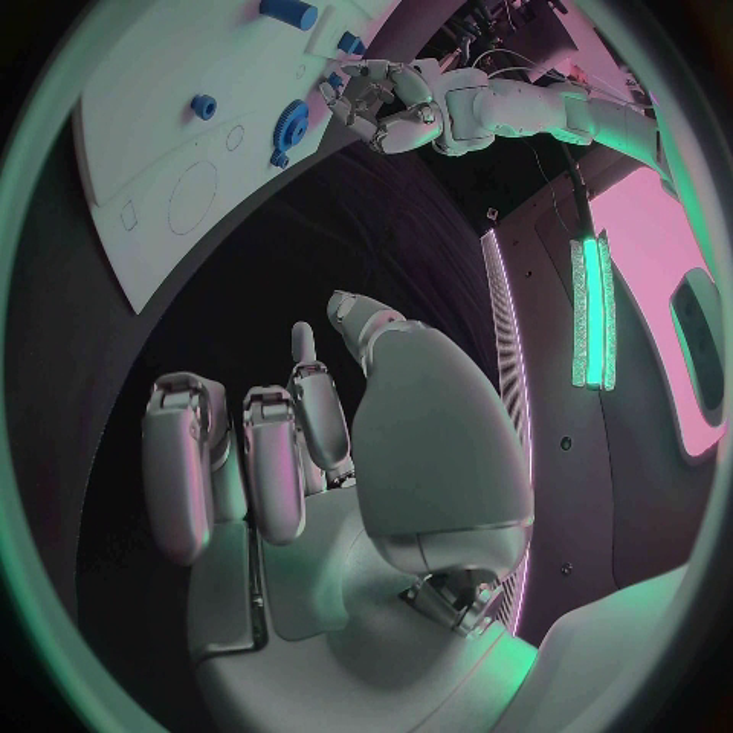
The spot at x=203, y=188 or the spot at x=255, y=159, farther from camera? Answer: The spot at x=255, y=159.
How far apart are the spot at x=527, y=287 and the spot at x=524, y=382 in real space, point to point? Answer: 0.9 m.
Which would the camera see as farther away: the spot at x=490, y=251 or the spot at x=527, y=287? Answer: The spot at x=490, y=251.
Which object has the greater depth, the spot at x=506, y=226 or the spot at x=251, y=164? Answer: The spot at x=506, y=226.
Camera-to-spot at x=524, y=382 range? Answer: 1.5 m.
